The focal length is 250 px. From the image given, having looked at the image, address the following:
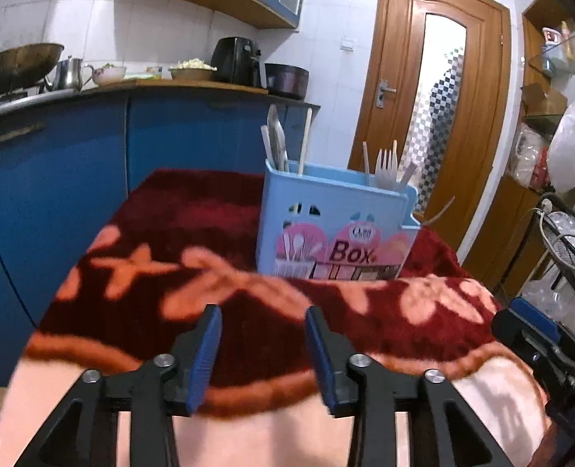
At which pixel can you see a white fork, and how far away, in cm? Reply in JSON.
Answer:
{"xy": [386, 167], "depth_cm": 26.8}

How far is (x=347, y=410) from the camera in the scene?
61 millimetres

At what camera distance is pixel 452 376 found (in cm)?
17.5

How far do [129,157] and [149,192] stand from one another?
24.8 cm

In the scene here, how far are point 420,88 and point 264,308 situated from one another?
1.526 metres

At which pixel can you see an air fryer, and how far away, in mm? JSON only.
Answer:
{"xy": [238, 60], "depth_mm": 967}

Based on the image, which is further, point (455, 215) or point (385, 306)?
point (455, 215)

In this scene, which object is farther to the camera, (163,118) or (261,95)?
(261,95)

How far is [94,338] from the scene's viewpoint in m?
0.145

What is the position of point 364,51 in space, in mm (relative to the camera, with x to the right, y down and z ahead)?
(483, -1081, 1187)

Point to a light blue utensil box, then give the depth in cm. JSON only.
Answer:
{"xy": [333, 232], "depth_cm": 25.1}

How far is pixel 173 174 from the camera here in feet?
1.552

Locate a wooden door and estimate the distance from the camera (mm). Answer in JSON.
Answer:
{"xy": [436, 100], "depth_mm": 1139}

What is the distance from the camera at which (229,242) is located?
31.3cm

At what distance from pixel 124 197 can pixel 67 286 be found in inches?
17.97

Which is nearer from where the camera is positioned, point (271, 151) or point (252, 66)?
point (271, 151)

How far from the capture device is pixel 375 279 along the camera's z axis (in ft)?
0.978

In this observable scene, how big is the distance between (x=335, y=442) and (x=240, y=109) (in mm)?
959

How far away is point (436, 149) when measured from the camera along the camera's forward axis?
125.9 cm

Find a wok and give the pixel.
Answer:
(15, 64)

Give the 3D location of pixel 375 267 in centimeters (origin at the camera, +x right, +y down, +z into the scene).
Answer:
(10.4, 3.9, 28.6)

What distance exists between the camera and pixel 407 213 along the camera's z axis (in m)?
0.309
